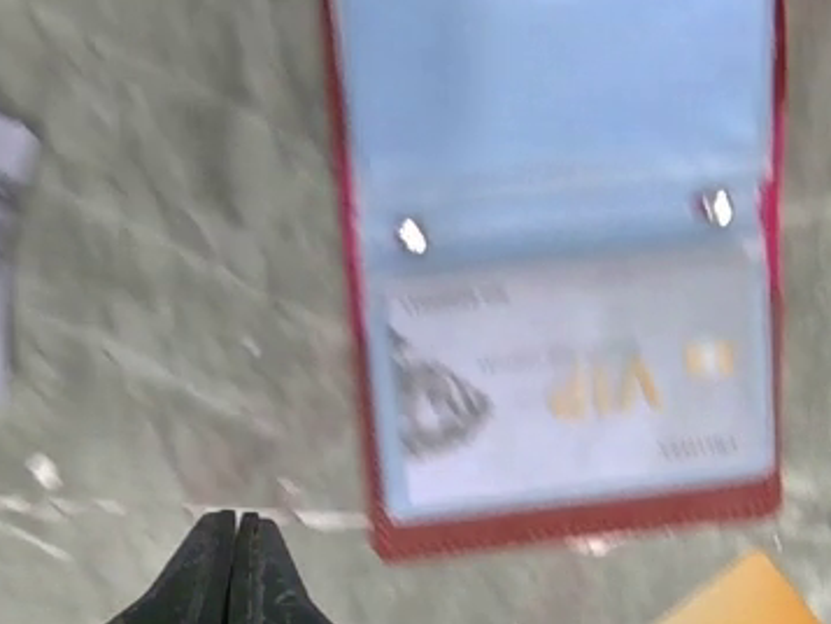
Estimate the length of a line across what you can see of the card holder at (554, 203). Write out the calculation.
Real size ≈ 10.1 cm
Opposite edges: (343, 221), (775, 185)
Size in pixels = √((775 - 343)² + (221 - 185)²) = 433 px
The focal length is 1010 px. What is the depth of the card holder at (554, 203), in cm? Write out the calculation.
Distance from the camera = focal length · real size / size in pixels = 1010 · 10.1 / 433 = 23.6 cm
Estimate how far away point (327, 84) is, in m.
0.232
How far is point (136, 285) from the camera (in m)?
0.241
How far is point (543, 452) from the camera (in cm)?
24.4
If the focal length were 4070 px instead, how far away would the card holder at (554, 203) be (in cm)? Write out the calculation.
Distance from the camera = focal length · real size / size in pixels = 4070 · 10.1 / 433 = 94.9 cm
